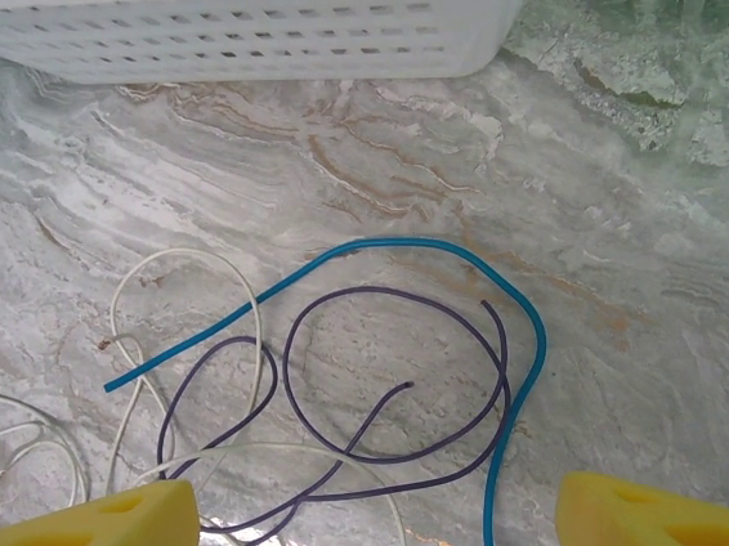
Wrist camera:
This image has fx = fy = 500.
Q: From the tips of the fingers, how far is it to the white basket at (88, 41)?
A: Roughly 17.8 cm.
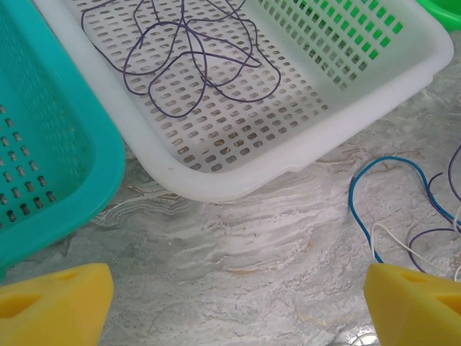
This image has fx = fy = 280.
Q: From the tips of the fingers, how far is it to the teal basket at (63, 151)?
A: Roughly 15.9 cm.
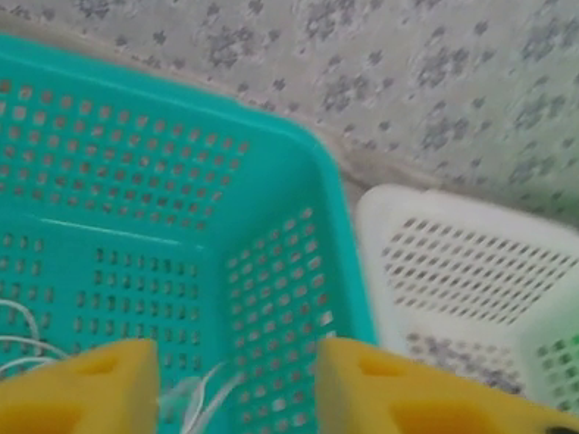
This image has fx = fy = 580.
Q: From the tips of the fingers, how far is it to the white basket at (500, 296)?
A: Roughly 40.5 cm.
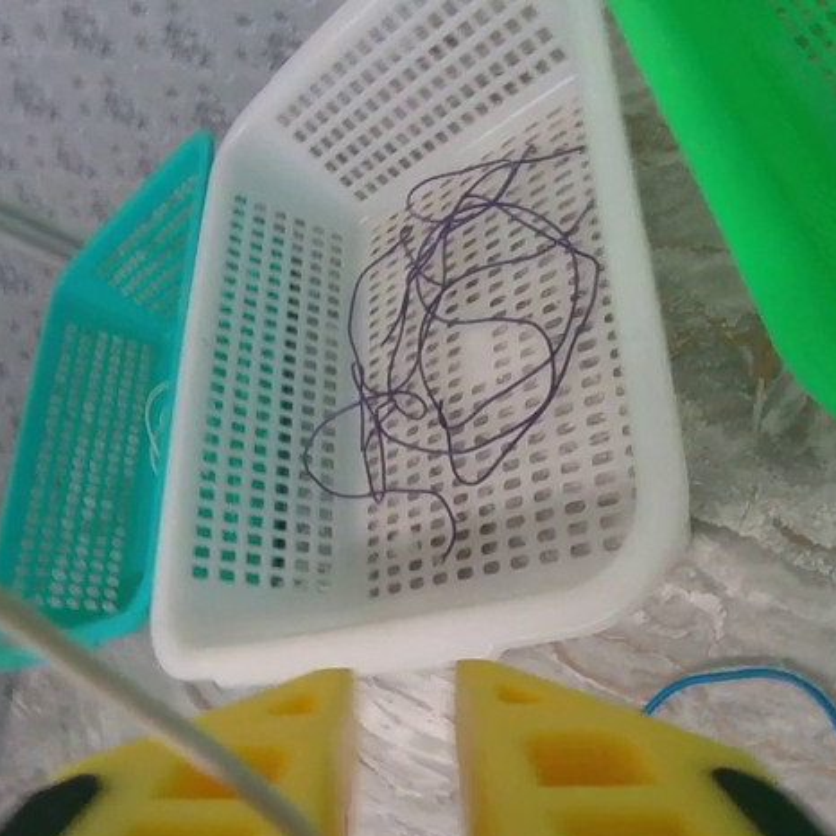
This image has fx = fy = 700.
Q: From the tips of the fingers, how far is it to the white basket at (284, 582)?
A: Roughly 28.9 cm.
